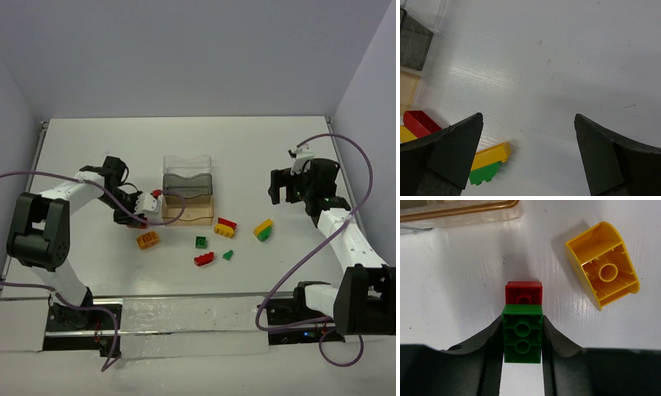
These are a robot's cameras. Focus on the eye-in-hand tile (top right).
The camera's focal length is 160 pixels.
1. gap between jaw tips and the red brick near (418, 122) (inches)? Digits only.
7.8
